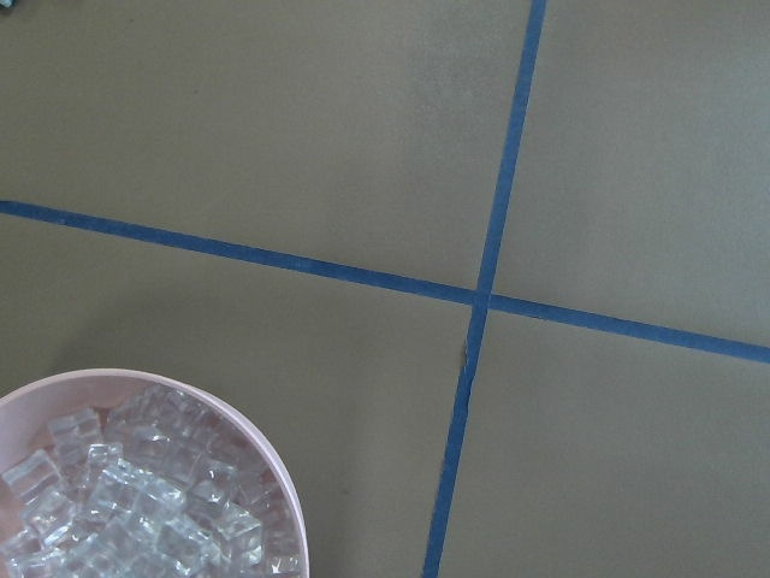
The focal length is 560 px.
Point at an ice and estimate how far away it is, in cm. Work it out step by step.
Location: (36, 475)
Endpoints: (22, 461), (42, 491)
Apparent size = sqrt((42 - 22)^2 + (491 - 461)^2) = 36 px
Physical size: about 2.1 cm
Depth = focal length * physical size / apparent size = 560 * 2.1 / 36 = 32.7 cm
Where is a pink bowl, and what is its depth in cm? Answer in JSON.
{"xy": [63, 394], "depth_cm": 29.5}
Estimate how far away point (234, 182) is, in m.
0.379
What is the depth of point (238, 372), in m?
0.369
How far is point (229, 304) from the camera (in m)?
0.373
